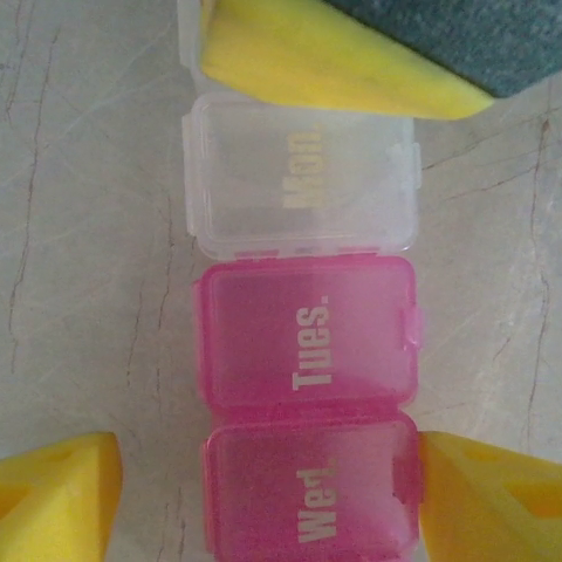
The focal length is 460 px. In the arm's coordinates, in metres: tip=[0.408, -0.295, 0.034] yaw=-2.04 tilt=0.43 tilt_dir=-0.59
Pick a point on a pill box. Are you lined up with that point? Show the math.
Pill box: at (303, 351)
Going straight down, the gripper lands at: (265, 456)
Offset right in the picture: about 0.007 m
Offset up in the picture: about 0.023 m
Picture right, in the arm's axes = (cos(yaw), sin(yaw)) = (cos(-2.04), sin(-2.04)) = (-0.452, -0.892)
Picture up, in the arm's axes = (-sin(yaw), cos(yaw)) = (0.892, -0.452)
Move = offset right * picture right + offset up * picture up = 0.007 * (-0.452, -0.892) + 0.023 * (0.892, -0.452) = (0.017, -0.017) m
New position = tip + move = (0.408, -0.295) + (0.017, -0.017) = (0.425, -0.312) m
Length of the move = sqrt(0.017^2 + (-0.017)^2) = 0.024 m
Lined up (within 0.02 m)? 0.024 >= 0.02, so no
